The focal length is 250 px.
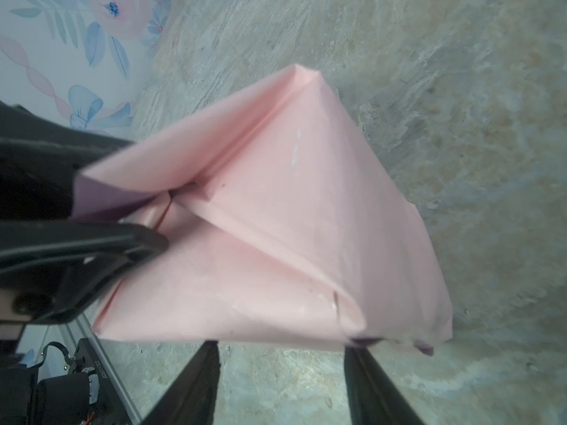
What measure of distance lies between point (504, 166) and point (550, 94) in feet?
0.149

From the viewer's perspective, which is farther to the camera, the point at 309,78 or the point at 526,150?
the point at 526,150

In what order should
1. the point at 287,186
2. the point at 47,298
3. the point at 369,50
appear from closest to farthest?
the point at 287,186 → the point at 47,298 → the point at 369,50

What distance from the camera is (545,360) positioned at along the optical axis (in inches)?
5.01

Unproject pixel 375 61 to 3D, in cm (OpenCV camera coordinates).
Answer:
(8.2, -12.7, 22.3)

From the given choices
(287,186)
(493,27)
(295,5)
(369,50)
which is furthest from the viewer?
(295,5)

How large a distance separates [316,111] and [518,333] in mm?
156

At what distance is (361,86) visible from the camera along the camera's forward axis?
22.6cm

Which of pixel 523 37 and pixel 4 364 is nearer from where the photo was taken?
pixel 4 364

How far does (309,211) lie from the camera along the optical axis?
0.226ft

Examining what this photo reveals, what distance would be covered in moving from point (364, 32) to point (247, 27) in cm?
20.2

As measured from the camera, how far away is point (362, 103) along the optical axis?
0.222 m

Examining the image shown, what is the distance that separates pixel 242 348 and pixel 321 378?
8.3cm

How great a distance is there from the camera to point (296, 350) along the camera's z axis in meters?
0.206

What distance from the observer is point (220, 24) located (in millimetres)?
412

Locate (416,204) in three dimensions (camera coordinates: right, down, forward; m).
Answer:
(0.094, -0.005, 0.178)

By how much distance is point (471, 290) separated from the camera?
150 mm

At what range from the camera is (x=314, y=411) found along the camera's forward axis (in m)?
0.187

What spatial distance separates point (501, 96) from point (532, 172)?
52 mm

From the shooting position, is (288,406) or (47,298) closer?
(47,298)

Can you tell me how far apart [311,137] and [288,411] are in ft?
0.679

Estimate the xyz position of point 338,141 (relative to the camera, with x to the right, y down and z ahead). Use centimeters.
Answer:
(1.7, -2.0, 7.7)

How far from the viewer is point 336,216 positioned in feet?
0.223
